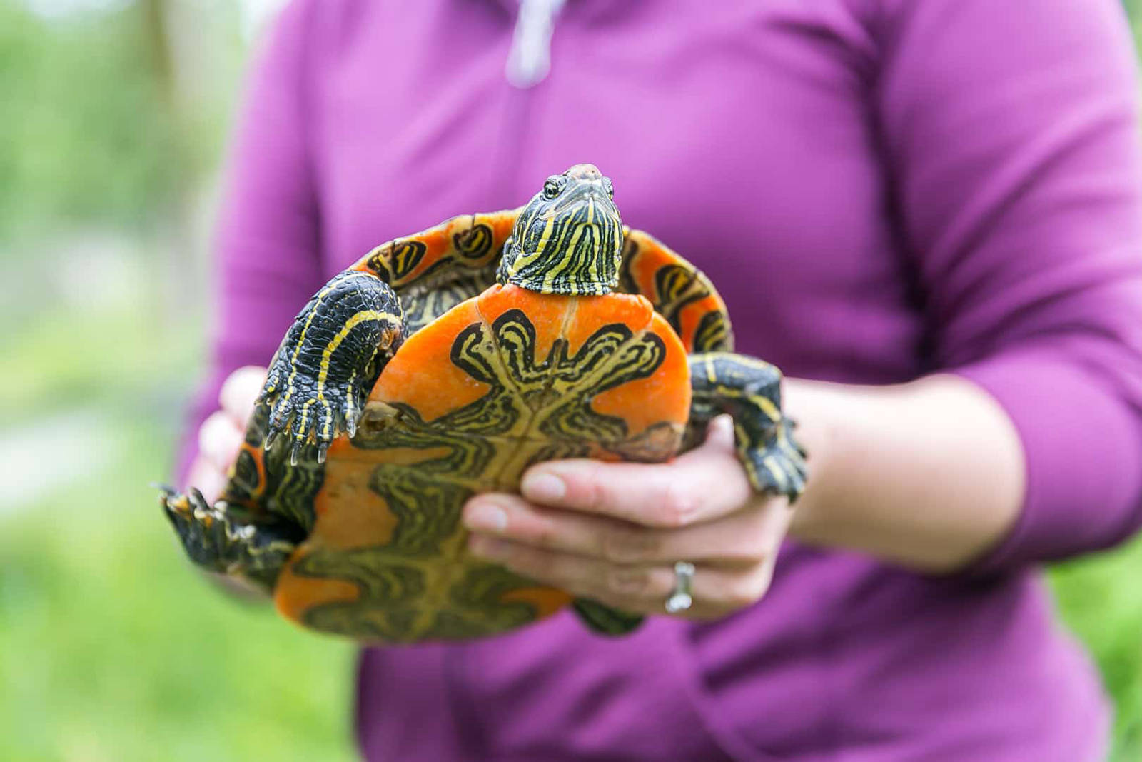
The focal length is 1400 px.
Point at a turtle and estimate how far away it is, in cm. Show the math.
Location: (475, 415)
Edges: (197, 561), (713, 287)
Size in the image = sqrt((713 - 197)^2 + (561 - 287)^2) = 584 px
Actual size ≈ 25.2 cm
Distance from the camera = focal length * actual size / size in the image = 1400 * 25.2 / 584 = 60.4 cm
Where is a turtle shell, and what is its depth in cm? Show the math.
Location: (466, 450)
Edges: (285, 615), (648, 303)
Size in the image = sqrt((648 - 285)^2 + (615 - 303)^2) = 479 px
Actual size ≈ 20.8 cm
Distance from the camera = focal length * actual size / size in the image = 1400 * 20.8 / 479 = 60.8 cm
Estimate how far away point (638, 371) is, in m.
0.58
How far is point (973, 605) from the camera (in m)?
0.78
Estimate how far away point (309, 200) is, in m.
0.84
